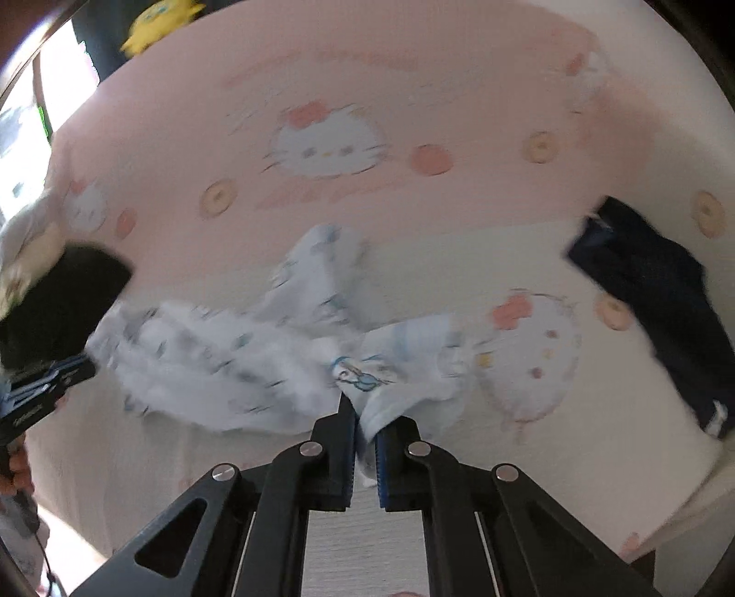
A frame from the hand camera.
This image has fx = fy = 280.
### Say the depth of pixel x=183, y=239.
It's 35.6 cm away.

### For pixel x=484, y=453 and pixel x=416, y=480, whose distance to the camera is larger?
Pixel x=484, y=453 sits farther back.

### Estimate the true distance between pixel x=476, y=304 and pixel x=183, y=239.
About 41.0 cm, straight-line.

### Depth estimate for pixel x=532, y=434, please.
17.6 cm from the camera.

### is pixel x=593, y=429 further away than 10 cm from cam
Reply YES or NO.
YES

